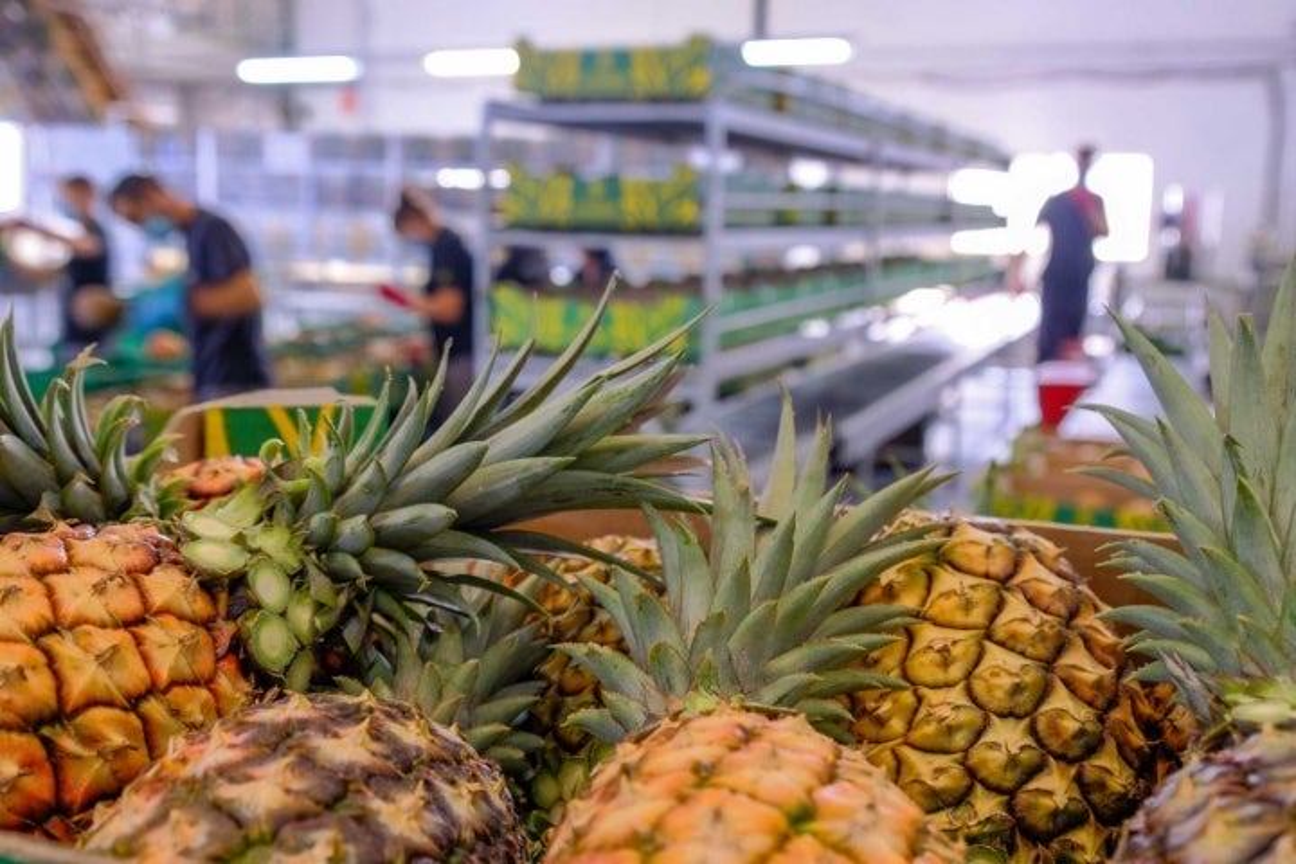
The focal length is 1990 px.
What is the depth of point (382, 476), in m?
3.915
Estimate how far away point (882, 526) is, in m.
4.039
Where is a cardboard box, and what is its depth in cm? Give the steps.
Pixel: (258, 420)
Edge pixels: (164, 434), (375, 400)
Size in pixels = √((375 - 164)² + (434 - 400)²) = 214 px
Physical size ≈ 48.1 cm
Distance = focal length × physical size / size in pixels = 1990 × 48.1 / 214 = 447.3 cm
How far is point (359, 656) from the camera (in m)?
3.951
